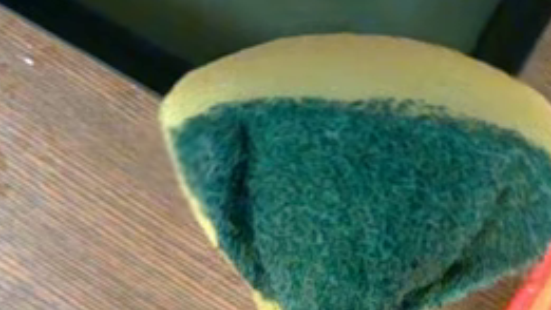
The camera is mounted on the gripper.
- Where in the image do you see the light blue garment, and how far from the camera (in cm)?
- Light blue garment not visible
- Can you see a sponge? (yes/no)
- Yes
